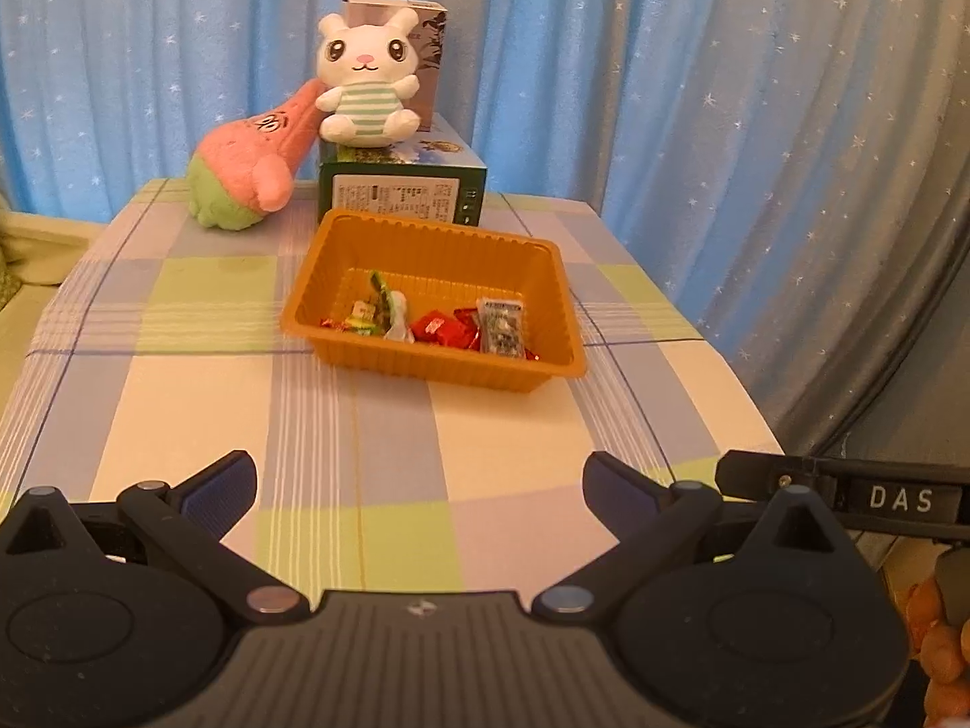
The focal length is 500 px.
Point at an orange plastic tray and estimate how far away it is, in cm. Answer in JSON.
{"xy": [442, 267], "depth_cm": 59.2}
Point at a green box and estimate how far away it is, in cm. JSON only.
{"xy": [428, 176], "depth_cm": 58.4}
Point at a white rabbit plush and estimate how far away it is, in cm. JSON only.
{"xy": [364, 64], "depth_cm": 52.7}
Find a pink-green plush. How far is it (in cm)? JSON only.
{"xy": [241, 170], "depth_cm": 59.1}
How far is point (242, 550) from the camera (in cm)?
32.3
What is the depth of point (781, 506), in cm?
7.1
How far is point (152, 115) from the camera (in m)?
0.905
